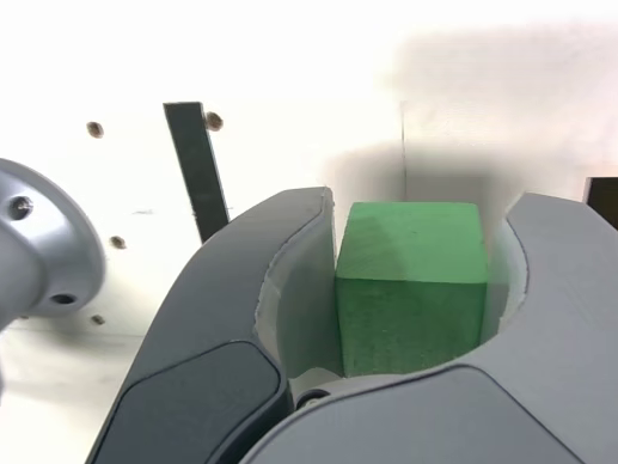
Please determine how far apart the spot at pixel (611, 325) and the spot at pixel (279, 91) are. Measure in millimeters.
171
Judging by depth only, is the spot at pixel (8, 425) nearer to the viewer than the spot at pixel (279, 91)? (Y/N)
N
Estimate the distance between the camera and the spot at pixel (293, 165). Measure in millimeters.
223
What is the depth value of the spot at pixel (611, 325) (millimeters)?
63
